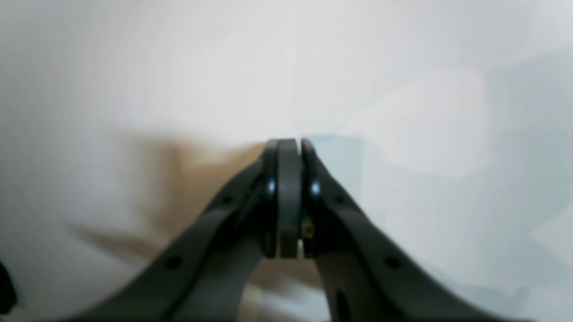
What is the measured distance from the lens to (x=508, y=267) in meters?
0.112

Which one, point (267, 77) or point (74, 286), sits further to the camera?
point (74, 286)

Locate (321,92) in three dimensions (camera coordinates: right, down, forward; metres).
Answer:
(0.014, -0.028, 0.116)

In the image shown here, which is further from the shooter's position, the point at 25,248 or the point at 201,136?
the point at 25,248

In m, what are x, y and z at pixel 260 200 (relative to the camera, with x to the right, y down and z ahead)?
(-0.009, 0.013, 0.092)

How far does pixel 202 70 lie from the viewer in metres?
0.136

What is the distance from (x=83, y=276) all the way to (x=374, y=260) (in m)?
0.353

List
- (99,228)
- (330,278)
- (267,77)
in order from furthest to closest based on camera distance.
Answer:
(99,228), (267,77), (330,278)

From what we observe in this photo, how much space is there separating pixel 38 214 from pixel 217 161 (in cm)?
25.9

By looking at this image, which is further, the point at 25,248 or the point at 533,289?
the point at 25,248

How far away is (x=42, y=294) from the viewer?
37.5cm

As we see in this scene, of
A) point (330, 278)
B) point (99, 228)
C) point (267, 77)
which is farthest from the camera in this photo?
point (99, 228)

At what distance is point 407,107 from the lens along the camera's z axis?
0.343ft

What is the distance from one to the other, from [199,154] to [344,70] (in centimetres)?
9.3

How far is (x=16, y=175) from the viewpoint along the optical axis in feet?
0.887

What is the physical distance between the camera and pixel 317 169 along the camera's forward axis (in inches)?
3.90

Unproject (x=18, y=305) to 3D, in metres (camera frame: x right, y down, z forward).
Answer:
(-0.442, 0.239, 0.448)

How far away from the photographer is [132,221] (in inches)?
8.70

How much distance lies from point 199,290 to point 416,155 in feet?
0.298

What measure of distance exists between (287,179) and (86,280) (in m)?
0.325

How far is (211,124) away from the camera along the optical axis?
0.484 ft

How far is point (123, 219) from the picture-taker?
0.226m

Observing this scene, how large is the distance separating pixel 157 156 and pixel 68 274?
25.5 cm
